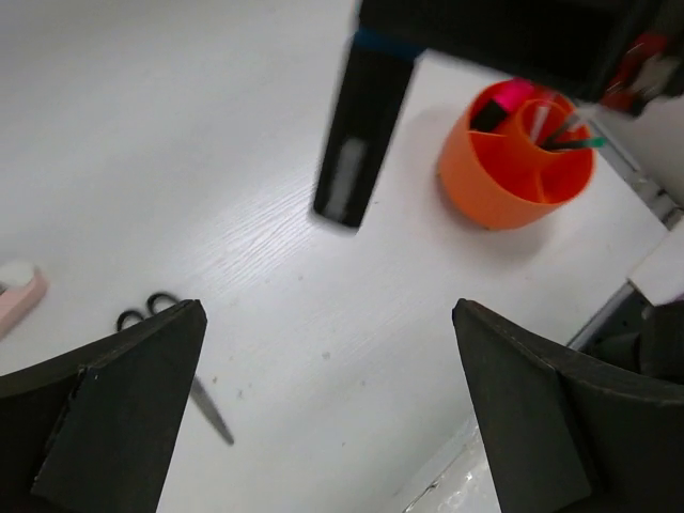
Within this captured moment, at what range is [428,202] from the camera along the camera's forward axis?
0.492m

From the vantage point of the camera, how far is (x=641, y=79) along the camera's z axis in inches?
4.75

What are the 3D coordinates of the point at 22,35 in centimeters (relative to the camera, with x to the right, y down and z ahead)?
(-35.1, -24.7, 45.3)

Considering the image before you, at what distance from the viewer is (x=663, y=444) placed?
54 millimetres

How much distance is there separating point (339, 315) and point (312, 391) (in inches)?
3.13

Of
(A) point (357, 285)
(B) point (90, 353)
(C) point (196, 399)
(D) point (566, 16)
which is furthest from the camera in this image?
(A) point (357, 285)

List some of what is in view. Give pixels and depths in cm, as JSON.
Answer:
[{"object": "pink-capped marker", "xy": [508, 102], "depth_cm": 43.9}, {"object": "orange tub", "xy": [513, 172], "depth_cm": 43.3}, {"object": "pink-white eraser", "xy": [16, 291], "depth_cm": 35.8}]

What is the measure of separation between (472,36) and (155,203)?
0.376 m

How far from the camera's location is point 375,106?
0.536 feet

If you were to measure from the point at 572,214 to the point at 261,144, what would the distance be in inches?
15.57

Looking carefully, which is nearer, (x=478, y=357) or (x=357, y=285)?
(x=478, y=357)

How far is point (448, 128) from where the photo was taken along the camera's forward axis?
20.82 inches

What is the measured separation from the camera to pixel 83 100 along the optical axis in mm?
444

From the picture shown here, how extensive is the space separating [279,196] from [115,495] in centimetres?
38.5

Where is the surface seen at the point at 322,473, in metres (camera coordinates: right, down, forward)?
(-0.021, 0.196, 0.386)

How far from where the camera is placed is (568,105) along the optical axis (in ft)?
1.374

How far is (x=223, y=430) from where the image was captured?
38.0cm

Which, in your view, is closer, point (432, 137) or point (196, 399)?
point (196, 399)
